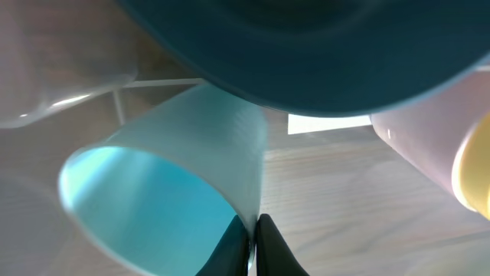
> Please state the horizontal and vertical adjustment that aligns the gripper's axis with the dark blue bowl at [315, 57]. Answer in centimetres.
It's 3.4 centimetres right and 5.4 centimetres up in the gripper's frame.
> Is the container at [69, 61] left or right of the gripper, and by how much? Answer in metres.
From here, 0.105 metres left.
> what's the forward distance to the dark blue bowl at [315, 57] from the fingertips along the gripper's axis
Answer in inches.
Approx. 2.1 inches.
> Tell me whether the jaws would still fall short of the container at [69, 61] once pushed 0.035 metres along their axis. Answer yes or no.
Yes.
